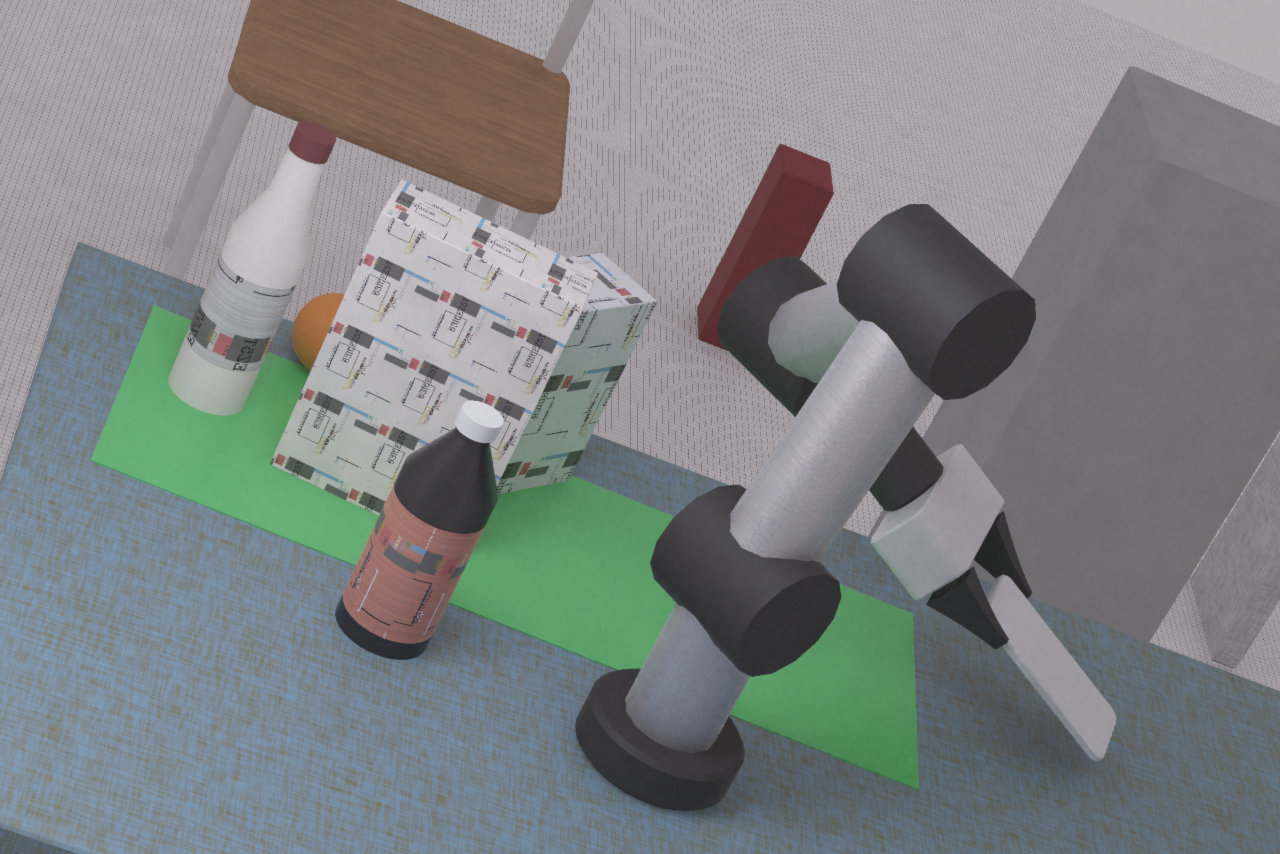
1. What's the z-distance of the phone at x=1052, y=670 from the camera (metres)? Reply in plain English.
Roughly 2.52 metres from the viewpoint.
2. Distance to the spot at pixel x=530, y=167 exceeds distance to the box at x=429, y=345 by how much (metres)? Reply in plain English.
By about 1.81 metres.
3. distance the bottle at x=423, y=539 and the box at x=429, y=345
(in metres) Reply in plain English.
I'd say 0.18 metres.
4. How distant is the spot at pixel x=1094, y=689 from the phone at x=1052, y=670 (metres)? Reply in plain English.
Close to 0.06 metres.
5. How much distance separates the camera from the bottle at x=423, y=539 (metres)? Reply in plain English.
Roughly 2.23 metres from the viewpoint.
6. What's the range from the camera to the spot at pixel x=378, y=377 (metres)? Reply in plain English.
Around 2.37 metres.
